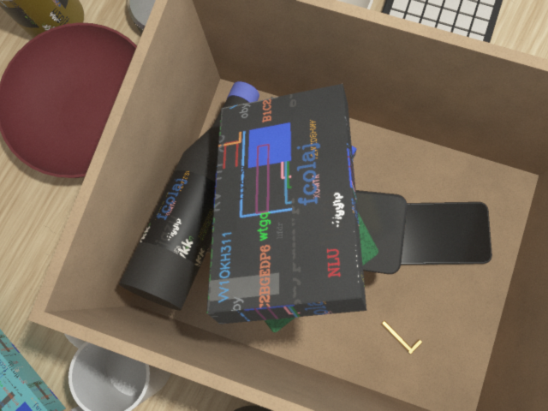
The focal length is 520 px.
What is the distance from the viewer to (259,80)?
0.589 meters

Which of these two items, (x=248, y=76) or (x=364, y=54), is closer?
(x=364, y=54)

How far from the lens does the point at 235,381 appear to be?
360 mm

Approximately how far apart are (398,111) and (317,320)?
0.789 feet

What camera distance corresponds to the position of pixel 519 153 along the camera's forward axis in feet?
1.804

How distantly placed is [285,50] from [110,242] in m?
0.239

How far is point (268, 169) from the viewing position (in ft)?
1.313

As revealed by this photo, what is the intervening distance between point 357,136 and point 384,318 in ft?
0.679

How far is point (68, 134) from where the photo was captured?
0.623 metres

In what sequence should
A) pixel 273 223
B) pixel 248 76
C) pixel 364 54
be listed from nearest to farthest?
pixel 273 223 < pixel 364 54 < pixel 248 76

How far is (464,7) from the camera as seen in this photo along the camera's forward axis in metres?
0.613

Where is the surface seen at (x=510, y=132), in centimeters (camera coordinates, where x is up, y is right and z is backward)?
(7.1, 22.8, -50.7)

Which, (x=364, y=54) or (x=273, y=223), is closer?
(x=273, y=223)

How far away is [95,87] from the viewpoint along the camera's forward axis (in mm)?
631

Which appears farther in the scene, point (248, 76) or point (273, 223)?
point (248, 76)

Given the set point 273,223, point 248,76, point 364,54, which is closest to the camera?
point 273,223

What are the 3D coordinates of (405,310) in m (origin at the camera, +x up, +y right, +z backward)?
(-0.114, 0.143, -0.573)

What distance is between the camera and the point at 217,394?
0.570 m

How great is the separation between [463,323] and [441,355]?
0.043 meters

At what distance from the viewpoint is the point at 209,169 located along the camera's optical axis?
1.580 ft

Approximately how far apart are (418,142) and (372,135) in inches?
2.09

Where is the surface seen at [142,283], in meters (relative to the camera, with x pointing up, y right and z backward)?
(-0.066, -0.111, -0.442)

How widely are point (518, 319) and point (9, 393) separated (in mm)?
525
